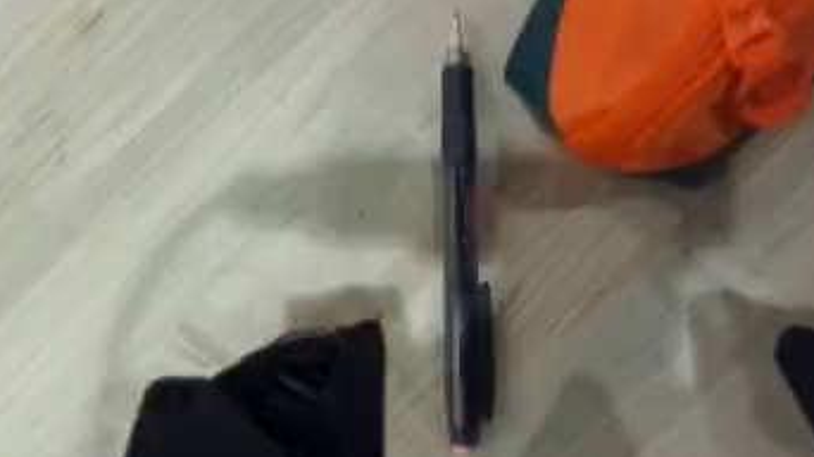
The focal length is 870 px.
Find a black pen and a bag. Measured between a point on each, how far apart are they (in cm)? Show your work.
Black pen: pixel (470, 298), depth ~ 28.8 cm
Bag: pixel (696, 13), depth ~ 20.9 cm
Difference across the image ~ 8.5 cm
Depth difference = 28.8 - 20.9 = 7.9 cm
Total distance = sqrt(difference across the image**2 + depth difference**2) = sqrt(8.5**2 + 7.9**2) = 11.6 cm
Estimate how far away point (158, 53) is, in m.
0.30
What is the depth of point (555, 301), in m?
0.29
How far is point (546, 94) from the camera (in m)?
0.27
